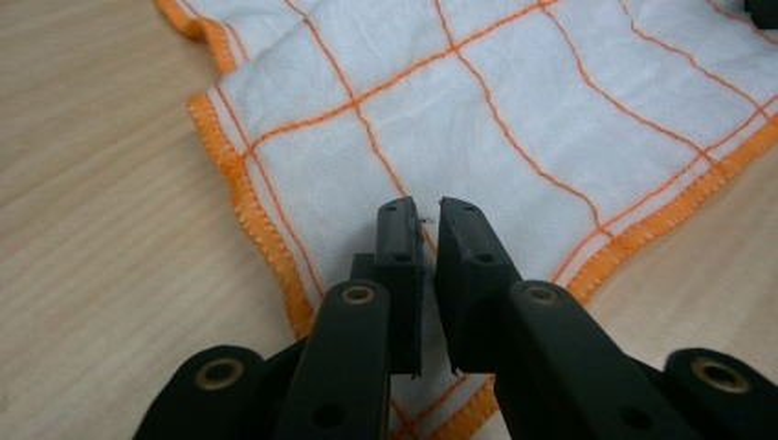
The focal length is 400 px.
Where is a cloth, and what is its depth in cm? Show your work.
Pixel: (514, 101)
Endpoints: (221, 168), (740, 168)
Size in pixels = 740 - 221 = 519 px
True size: about 17.0 cm
Depth = focal length * true size / size in pixels = 400 * 17.0 / 519 = 13.1 cm
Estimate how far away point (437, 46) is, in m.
0.155
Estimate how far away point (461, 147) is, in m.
0.124
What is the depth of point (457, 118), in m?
0.131
